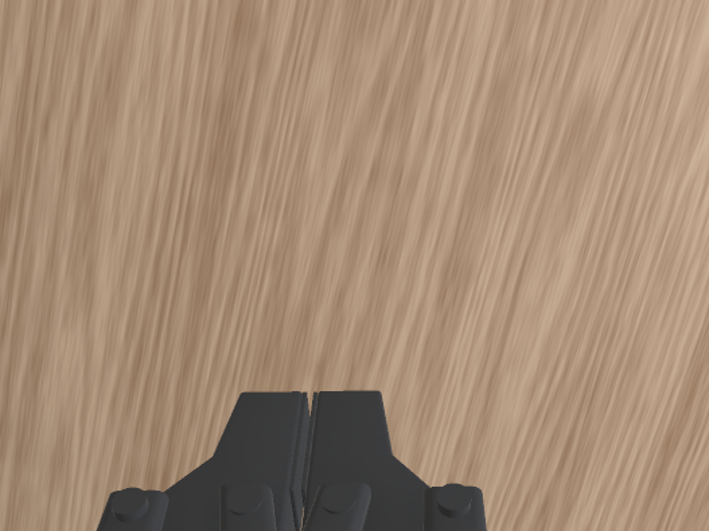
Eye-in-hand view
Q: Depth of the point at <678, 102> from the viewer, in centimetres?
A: Roughly 19.4 centimetres from the viewpoint.
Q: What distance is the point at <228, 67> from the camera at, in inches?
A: The camera is 7.6 inches from the point at <228, 67>.
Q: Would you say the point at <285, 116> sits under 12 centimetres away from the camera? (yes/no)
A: No
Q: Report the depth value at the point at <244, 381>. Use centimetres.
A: That's 21.4 centimetres.
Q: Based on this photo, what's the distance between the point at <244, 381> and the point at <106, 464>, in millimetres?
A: Close to 40 millimetres.
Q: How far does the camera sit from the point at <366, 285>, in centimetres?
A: 20.7 centimetres from the camera.
